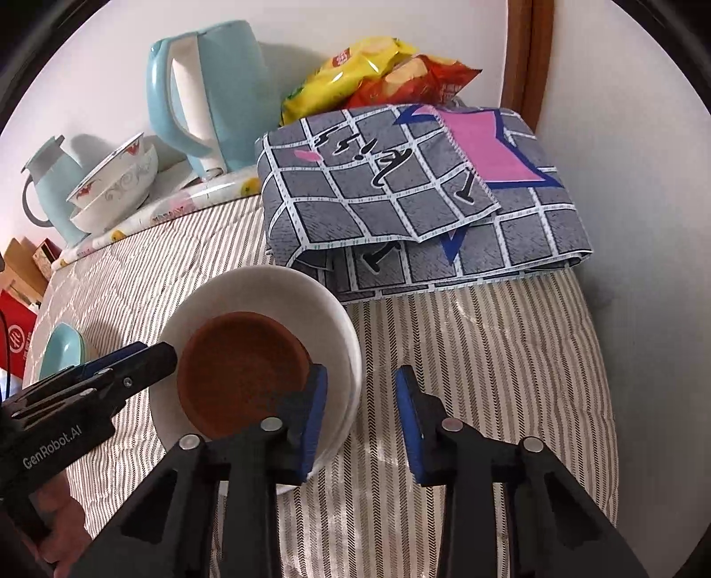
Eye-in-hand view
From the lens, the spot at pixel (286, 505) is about 13.1cm away.
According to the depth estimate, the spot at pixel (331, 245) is 14.9cm from the camera.
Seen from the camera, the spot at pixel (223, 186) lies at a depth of 25.0cm.
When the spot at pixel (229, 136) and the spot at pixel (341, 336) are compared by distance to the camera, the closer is the spot at pixel (341, 336).
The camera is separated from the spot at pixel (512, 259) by 17.9cm.
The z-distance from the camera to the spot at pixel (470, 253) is 19.2cm.
